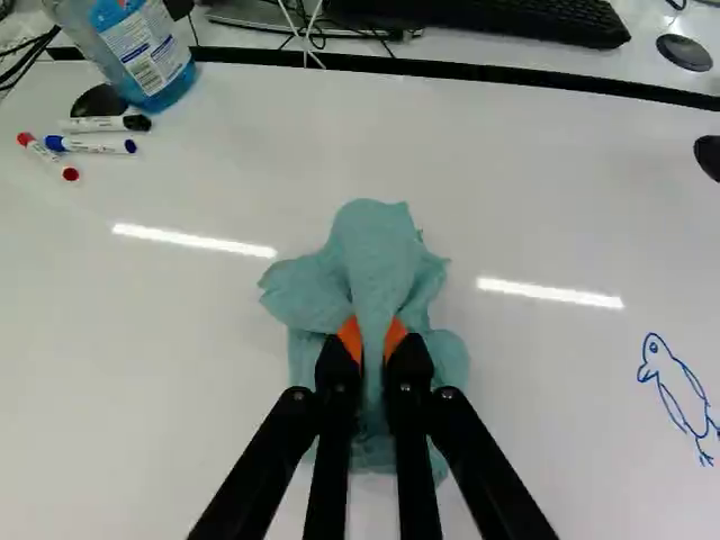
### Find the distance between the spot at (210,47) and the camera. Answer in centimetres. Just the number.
38.9

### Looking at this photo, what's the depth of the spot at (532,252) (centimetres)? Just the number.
27.6

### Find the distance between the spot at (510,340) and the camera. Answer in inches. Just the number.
9.7

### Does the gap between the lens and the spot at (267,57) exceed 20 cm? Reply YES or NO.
YES.

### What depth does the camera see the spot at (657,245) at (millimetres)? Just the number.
277

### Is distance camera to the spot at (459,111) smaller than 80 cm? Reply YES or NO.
YES.

